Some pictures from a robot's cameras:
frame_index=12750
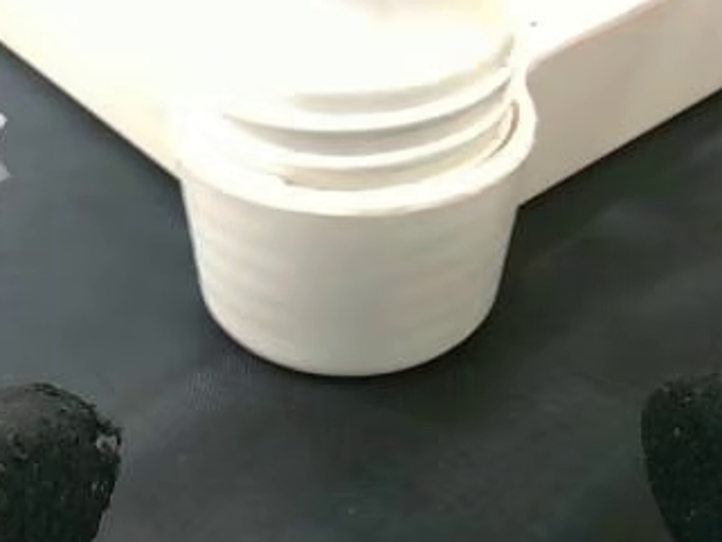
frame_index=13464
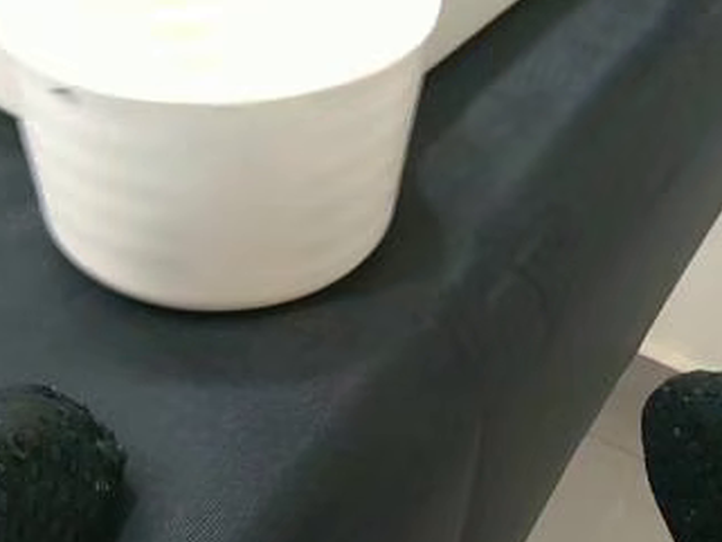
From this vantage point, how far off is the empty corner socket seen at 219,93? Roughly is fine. Approximately 11 cm.
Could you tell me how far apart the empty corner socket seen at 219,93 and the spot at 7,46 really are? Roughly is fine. Approximately 3 cm.
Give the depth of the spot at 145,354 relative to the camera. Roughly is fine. Approximately 13 cm.
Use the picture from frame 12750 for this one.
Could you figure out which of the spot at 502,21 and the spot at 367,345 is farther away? The spot at 367,345.
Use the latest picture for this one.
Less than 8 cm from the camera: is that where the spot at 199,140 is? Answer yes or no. No.
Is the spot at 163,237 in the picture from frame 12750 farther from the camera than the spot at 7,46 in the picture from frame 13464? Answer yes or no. Yes.
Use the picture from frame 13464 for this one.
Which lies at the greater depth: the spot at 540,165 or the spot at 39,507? The spot at 540,165.
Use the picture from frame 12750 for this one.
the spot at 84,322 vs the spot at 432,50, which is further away The spot at 84,322.
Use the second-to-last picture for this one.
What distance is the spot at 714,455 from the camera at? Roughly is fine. Approximately 9 cm.
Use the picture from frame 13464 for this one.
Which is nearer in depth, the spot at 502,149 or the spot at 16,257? The spot at 16,257.
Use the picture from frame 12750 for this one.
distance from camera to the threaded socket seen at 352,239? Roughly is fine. Approximately 14 cm.
